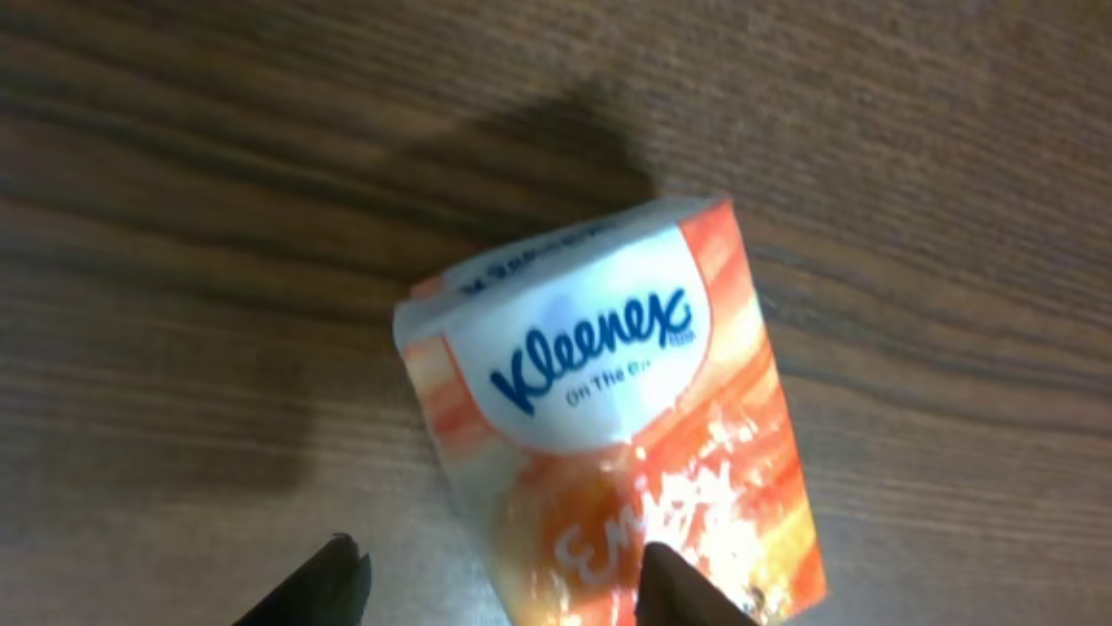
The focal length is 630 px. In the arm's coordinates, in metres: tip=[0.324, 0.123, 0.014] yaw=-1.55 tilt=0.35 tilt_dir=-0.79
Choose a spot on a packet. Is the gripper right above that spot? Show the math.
Packet: at (581, 341)
Spot straight below the gripper: (495, 572)
Error right in the picture ≈ 0.011 m
Error up in the picture ≈ 0.036 m
Picture right, in the arm's axes = (cos(yaw), sin(yaw)) = (cos(-1.55), sin(-1.55)) = (0.021, -1.000)
Picture up, in the arm's axes = (-sin(yaw), cos(yaw)) = (1.000, 0.021)
Move = error right · picture right + error up · picture up = 0.011 · (0.021, -1.000) + 0.036 · (1.000, 0.021) = (0.036, -0.010) m
Target = tip + move = (0.324, 0.123) + (0.036, -0.010) = (0.360, 0.113) m
Distance to move = √(0.036² + (-0.010)²) = 0.037 m
Lined up (within 0.02 m)? 0.037 ≥ 0.02, so no
